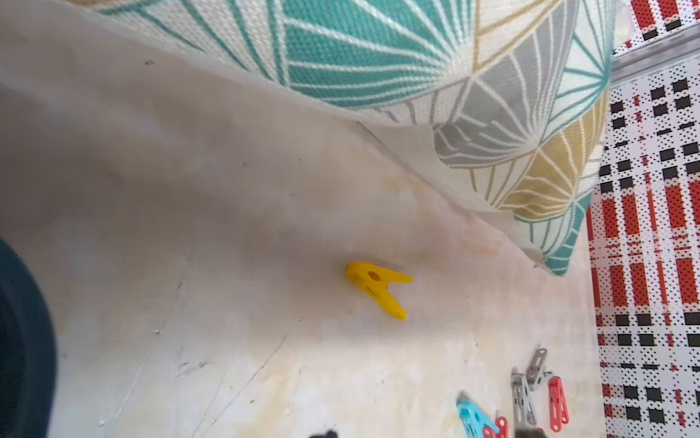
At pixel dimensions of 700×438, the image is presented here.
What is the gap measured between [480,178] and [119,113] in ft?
0.578

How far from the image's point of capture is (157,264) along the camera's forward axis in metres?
0.191

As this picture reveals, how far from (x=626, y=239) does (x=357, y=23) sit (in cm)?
68.2

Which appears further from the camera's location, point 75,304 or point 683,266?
point 683,266

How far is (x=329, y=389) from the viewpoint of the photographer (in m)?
0.233

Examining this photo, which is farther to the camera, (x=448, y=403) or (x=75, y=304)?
(x=448, y=403)

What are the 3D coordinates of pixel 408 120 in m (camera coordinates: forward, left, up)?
(0.177, -0.028, 0.042)

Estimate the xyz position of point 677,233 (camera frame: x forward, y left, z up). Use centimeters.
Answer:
(54.2, -53.6, -2.2)

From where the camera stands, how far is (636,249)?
586mm

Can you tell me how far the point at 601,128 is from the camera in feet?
0.734

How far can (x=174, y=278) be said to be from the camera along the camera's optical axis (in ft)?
0.637

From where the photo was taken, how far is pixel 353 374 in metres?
0.246

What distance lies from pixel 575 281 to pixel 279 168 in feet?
1.599

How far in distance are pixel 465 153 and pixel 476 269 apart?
0.188 meters

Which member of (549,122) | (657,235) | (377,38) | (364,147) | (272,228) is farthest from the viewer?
(657,235)

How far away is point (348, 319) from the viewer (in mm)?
251

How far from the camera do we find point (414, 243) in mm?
304

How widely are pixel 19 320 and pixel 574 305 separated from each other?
22.63 inches

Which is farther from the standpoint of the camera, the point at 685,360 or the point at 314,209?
the point at 685,360

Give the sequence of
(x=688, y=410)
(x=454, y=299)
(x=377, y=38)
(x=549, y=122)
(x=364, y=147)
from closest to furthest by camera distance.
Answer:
1. (x=377, y=38)
2. (x=549, y=122)
3. (x=364, y=147)
4. (x=454, y=299)
5. (x=688, y=410)

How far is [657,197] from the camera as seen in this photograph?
57.4 cm

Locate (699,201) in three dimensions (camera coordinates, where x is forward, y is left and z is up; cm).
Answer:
(52.6, -56.1, 2.8)

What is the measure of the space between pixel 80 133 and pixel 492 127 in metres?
0.176
